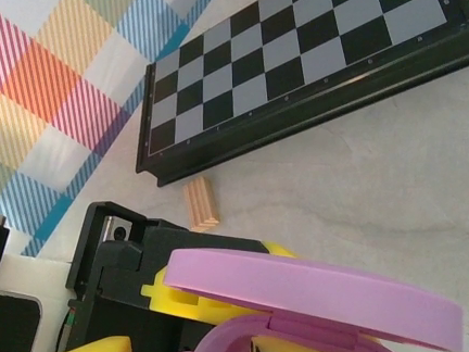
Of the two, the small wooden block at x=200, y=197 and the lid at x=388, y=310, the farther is the small wooden block.
